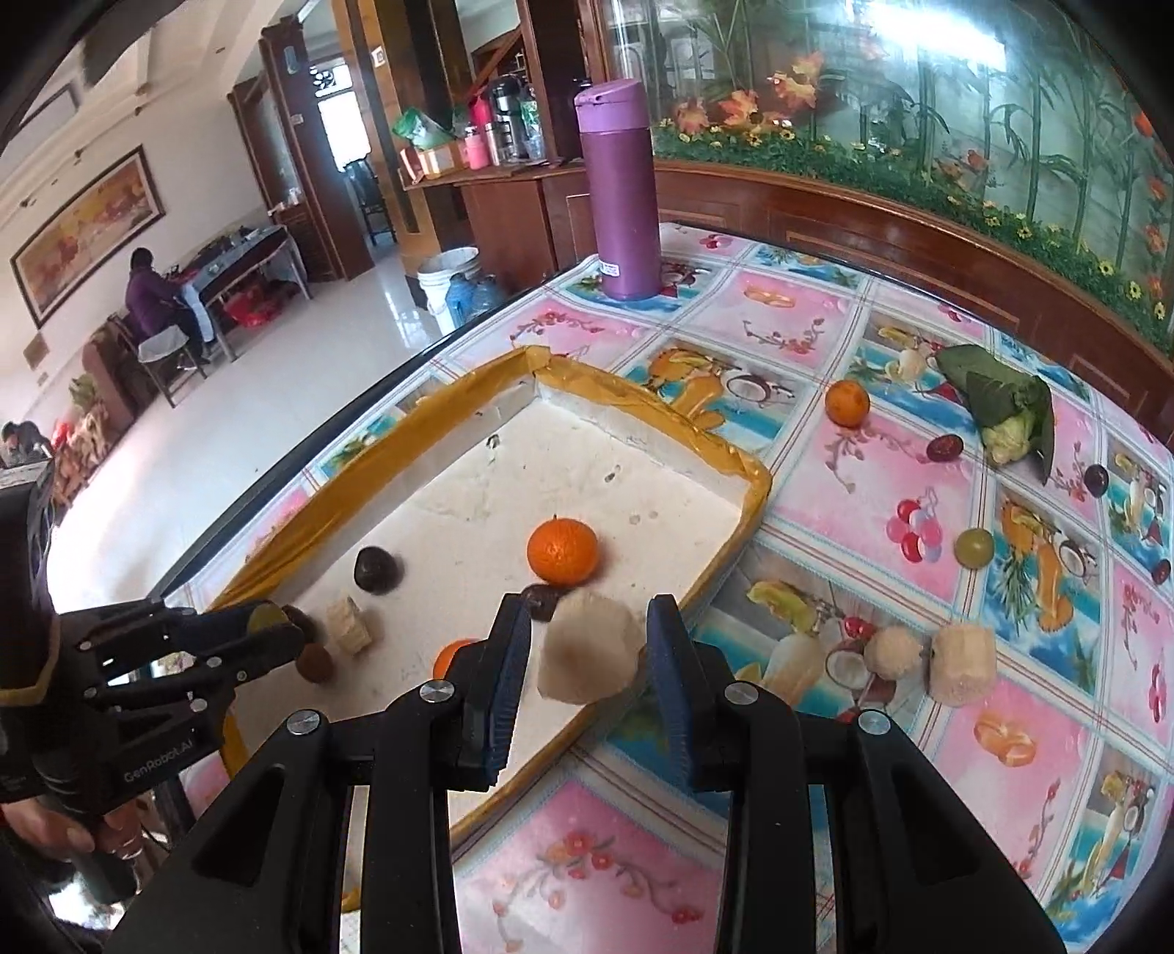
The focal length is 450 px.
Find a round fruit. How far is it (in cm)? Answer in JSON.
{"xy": [564, 548], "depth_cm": 20.4}
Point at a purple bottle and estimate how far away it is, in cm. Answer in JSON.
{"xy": [613, 111], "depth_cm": 27.3}
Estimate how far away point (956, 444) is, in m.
0.226
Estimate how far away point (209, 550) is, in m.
0.276
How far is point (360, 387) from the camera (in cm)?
185.9
